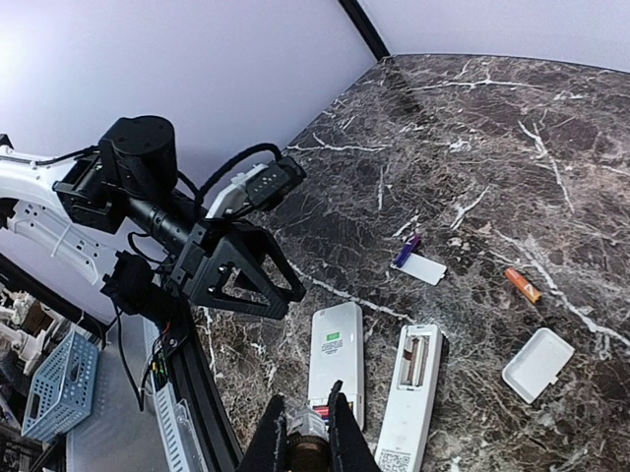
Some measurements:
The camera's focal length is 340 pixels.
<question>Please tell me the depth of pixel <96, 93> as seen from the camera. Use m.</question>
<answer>0.546</answer>
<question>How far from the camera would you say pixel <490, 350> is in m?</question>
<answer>0.246</answer>
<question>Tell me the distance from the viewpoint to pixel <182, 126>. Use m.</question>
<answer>0.655</answer>
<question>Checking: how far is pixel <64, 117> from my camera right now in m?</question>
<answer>0.529</answer>
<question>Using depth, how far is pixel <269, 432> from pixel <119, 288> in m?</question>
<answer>0.496</answer>
